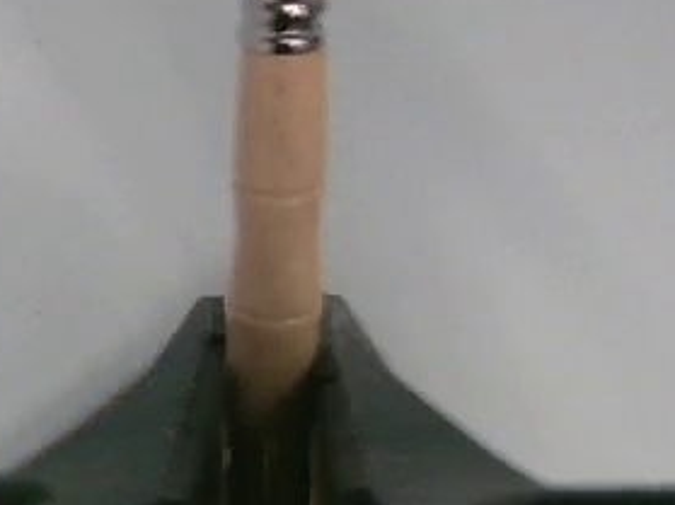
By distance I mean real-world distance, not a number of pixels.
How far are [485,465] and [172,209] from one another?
0.777 ft

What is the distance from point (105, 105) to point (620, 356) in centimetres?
18.5

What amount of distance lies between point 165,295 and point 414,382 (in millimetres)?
86

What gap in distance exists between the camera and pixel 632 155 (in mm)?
300

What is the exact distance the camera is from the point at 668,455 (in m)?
0.301

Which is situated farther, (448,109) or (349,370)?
(448,109)

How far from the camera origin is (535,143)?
30.2 cm

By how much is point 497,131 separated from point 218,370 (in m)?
0.207

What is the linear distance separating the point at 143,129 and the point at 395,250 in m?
0.092

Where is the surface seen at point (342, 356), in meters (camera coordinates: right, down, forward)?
(0.000, 0.013, 0.117)

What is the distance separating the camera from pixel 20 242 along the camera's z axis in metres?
0.315

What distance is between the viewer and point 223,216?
0.309 meters

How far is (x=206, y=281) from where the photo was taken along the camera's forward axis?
0.310m

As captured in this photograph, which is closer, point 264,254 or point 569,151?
point 264,254

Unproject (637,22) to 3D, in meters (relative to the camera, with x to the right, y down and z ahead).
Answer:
(0.094, -0.072, 0.299)

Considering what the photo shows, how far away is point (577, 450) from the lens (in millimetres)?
303

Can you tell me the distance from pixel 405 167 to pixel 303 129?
0.677ft

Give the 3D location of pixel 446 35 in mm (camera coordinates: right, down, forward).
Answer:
(35, -70, 303)

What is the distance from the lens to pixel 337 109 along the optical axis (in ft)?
1.006

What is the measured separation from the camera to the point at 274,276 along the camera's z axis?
0.109 m

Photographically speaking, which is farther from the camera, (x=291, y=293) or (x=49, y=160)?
(x=49, y=160)
